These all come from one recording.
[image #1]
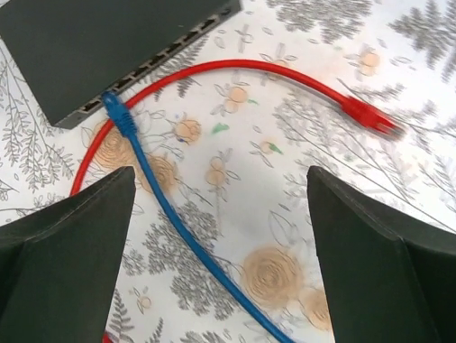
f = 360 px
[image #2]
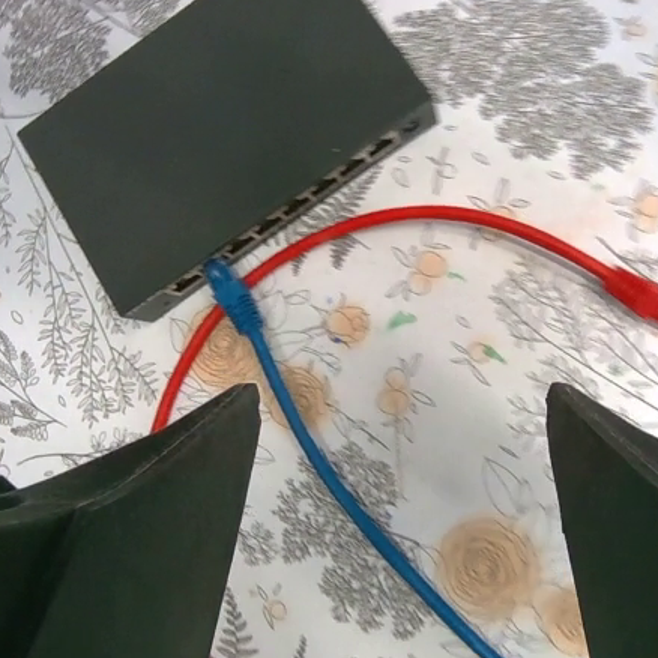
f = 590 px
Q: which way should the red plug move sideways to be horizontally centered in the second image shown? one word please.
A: left
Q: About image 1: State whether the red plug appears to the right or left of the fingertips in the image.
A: right
